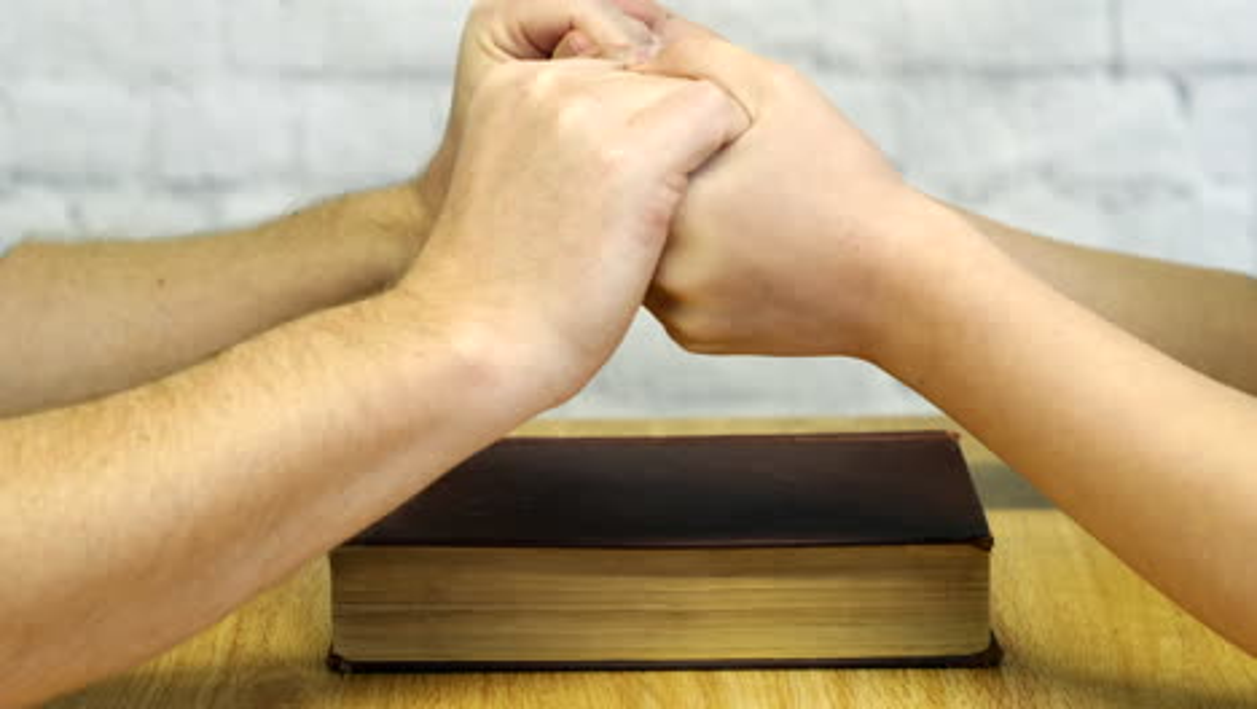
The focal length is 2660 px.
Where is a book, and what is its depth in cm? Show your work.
Position in the image: (675, 557)
Endpoints: (331, 578), (992, 541)
Apparent size = √((992 - 331)² + (578 - 541)²) = 662 px
Real size ≈ 21.0 cm
Depth = focal length × real size / apparent size = 2660 × 21.0 / 662 = 84.4 cm
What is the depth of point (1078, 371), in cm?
79.8
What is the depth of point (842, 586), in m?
0.838
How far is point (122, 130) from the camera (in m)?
1.229
